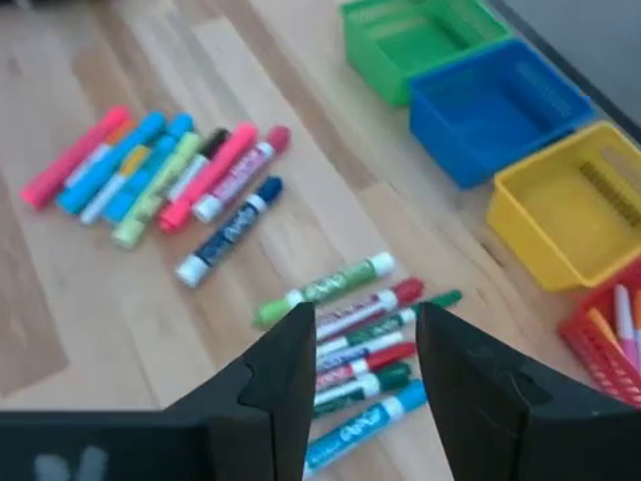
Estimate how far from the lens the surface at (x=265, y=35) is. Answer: ~48.7 cm
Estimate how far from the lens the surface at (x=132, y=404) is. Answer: ~30.2 cm
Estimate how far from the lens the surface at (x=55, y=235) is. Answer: ~35.2 cm
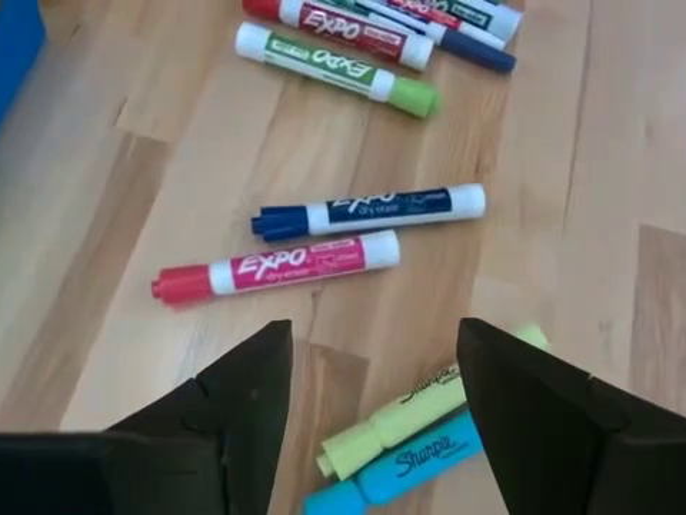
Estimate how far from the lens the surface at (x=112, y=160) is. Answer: ~25.1 cm
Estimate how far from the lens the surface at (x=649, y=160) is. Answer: ~27.8 cm
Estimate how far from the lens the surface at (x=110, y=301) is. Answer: ~22.8 cm
